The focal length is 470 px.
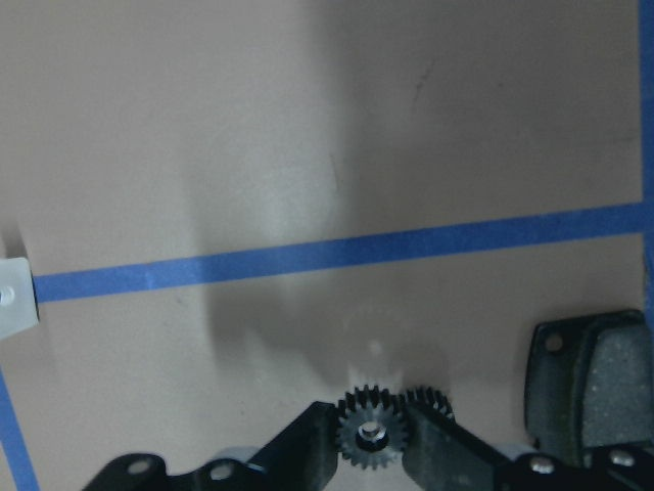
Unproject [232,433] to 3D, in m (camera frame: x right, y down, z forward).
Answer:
(-0.037, 0.070, 0.178)

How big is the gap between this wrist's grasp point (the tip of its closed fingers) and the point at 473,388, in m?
0.04

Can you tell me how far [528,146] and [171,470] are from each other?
0.572ft

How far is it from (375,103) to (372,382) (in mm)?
96

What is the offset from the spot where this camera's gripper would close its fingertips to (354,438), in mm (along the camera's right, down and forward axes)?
(-5, -3, -25)

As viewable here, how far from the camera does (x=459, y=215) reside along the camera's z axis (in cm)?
15.4

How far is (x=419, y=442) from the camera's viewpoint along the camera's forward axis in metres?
0.12

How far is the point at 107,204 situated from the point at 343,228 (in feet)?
0.26

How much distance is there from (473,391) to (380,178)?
8.2 cm

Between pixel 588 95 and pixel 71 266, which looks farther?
pixel 71 266

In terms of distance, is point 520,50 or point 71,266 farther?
point 71,266

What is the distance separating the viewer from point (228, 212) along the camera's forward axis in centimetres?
15.9

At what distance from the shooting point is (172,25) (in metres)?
0.15

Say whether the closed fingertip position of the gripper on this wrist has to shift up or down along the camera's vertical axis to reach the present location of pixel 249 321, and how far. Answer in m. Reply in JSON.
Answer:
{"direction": "up", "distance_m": 0.031}

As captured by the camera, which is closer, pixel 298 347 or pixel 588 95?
pixel 588 95

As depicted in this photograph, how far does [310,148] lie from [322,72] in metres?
0.02

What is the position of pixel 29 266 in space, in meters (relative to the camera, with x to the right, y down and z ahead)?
(-0.106, 0.007, 0.167)

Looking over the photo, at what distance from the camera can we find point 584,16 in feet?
0.46

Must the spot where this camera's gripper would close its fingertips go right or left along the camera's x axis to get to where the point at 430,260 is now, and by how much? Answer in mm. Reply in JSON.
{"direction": "right", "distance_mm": 21}

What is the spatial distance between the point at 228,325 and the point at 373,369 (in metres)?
0.05

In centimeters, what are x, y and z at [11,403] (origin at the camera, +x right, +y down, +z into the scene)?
(-12.2, 6.0, 18.1)

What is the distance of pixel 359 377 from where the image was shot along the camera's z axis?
170 mm

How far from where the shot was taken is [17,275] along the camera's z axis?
16.4 centimetres

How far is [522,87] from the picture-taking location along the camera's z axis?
0.14m

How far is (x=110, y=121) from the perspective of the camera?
6.07 inches
